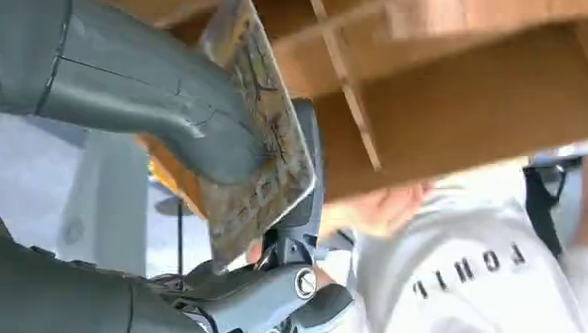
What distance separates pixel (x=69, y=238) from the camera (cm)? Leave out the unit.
124.5
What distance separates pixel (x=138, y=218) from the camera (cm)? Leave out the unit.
137.8
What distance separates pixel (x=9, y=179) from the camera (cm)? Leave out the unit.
190.6
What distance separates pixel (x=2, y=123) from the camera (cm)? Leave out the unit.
153.5
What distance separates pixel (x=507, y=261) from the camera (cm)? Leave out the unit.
75.1
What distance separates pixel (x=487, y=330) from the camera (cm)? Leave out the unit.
69.9
